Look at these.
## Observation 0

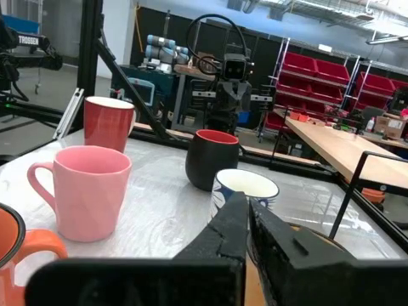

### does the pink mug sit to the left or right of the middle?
Left.

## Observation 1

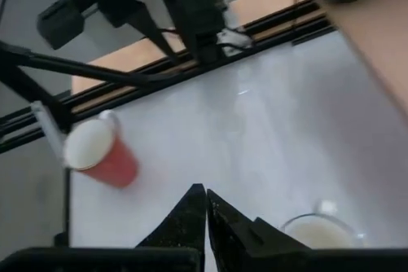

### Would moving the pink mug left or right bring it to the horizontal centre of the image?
Right.

